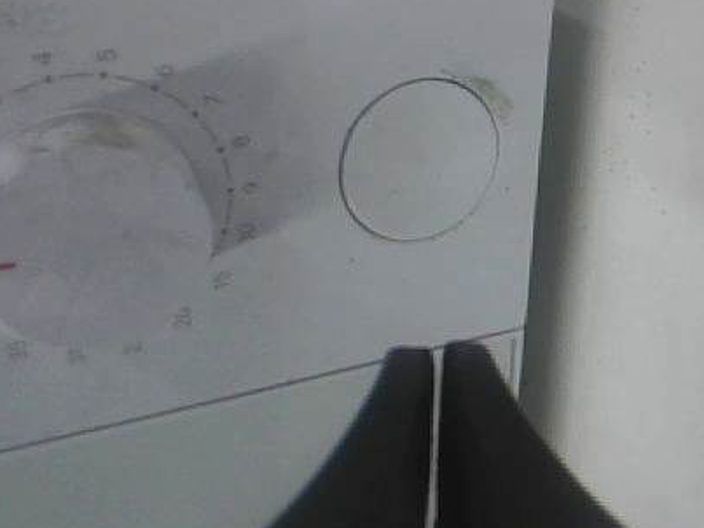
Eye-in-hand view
Prompt: How far is the round button at (421, 161) from me, looking through this camera?
[a] 175 millimeters
[b] 59 millimeters
[c] 102 millimeters
[d] 34 millimeters
Response: [a] 175 millimeters

Prompt: Which of point (30, 509) and point (51, 67) is at the front, depth-wise?
[a] point (30, 509)
[b] point (51, 67)
Response: [b] point (51, 67)

Prompt: At what distance from the camera does point (385, 298) appear?
[a] 406 millimeters
[b] 1910 millimeters
[c] 187 millimeters
[d] 881 millimeters
Response: [c] 187 millimeters

Prompt: what is distance of point (329, 207) to the camera
[a] 87 millimeters
[b] 173 millimeters
Response: [b] 173 millimeters

Prompt: What depth would a depth sensor at the camera report for point (189, 455)?
[a] 189 millimeters
[b] 480 millimeters
[c] 301 millimeters
Response: [a] 189 millimeters

Prompt: At what distance from the camera does point (697, 450) appear?
[a] 175 millimeters
[b] 100 millimeters
Response: [a] 175 millimeters

Prompt: How far into the scene is point (268, 481), counting from the camera?
[a] 331 millimeters
[b] 199 millimeters
[c] 72 millimeters
[d] 120 millimeters
Response: [b] 199 millimeters

Prompt: Measure the straight-line distance from point (30, 509) to the round button at (421, 161).
[a] 325 millimeters
[b] 101 millimeters
[c] 182 millimeters
Response: [b] 101 millimeters

